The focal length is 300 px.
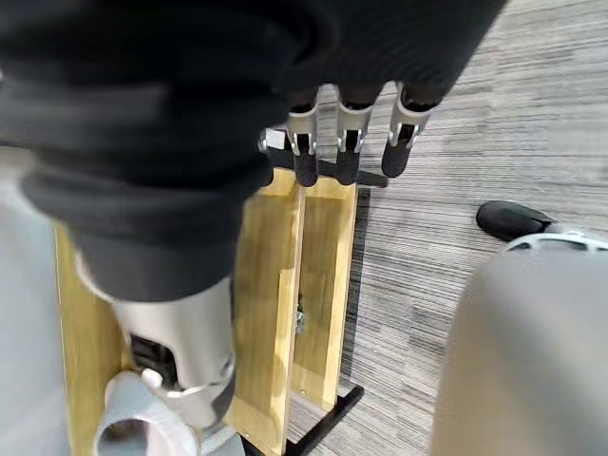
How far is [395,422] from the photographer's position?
660 mm

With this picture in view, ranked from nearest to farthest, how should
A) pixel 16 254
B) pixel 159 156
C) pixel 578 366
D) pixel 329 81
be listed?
pixel 159 156 → pixel 329 81 → pixel 578 366 → pixel 16 254

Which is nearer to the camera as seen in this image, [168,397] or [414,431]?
[168,397]

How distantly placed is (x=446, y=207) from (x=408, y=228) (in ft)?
0.27

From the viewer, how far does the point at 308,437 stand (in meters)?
0.58

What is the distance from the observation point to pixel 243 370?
50.6cm

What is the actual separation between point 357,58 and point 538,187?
1.896 ft

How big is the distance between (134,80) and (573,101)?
64.3 centimetres

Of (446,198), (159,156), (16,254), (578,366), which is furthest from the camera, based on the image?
(446,198)

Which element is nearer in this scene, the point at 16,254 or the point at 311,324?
the point at 16,254

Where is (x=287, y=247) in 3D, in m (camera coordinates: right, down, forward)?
(-0.005, 0.008, 0.465)

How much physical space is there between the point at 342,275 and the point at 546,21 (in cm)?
53.6

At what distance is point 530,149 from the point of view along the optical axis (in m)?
0.49

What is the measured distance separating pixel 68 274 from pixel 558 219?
722 millimetres

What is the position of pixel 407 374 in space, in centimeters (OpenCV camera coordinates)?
(24.8, 28.1, 63.7)

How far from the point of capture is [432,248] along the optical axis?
585mm

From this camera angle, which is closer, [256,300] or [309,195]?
[256,300]

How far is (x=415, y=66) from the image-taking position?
64mm

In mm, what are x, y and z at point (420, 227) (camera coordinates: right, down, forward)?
(259, -30, 596)

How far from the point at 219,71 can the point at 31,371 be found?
530 millimetres

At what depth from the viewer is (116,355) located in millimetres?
452

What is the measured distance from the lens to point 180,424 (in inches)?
14.05

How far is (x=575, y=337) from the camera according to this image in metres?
0.15
